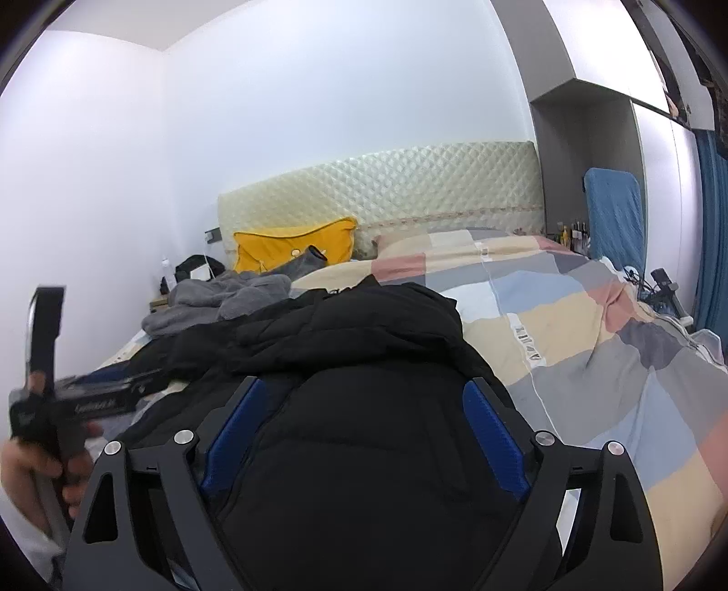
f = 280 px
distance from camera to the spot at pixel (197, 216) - 1.449 m.
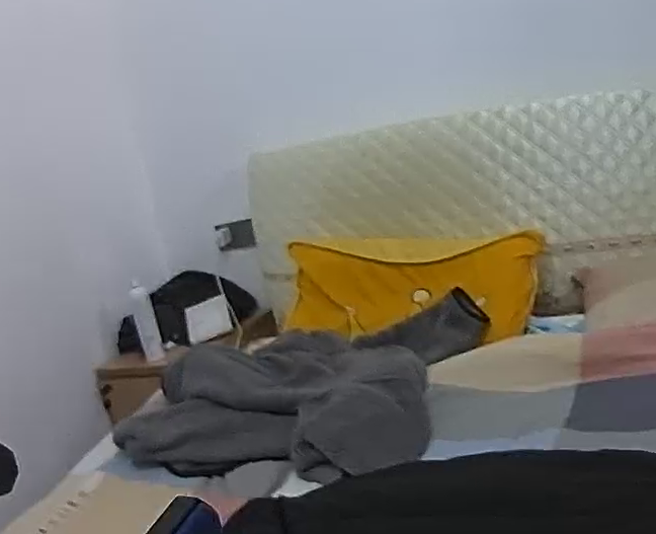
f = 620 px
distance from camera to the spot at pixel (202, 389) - 1.110 m.
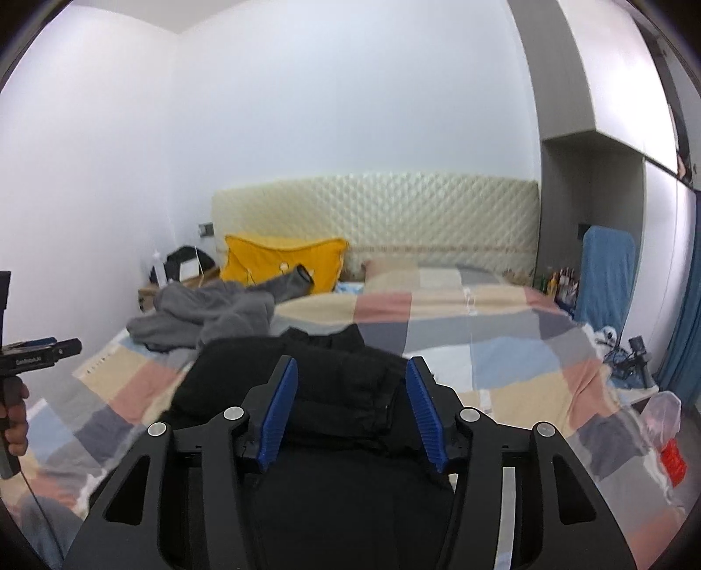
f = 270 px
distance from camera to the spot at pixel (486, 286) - 0.875 m.
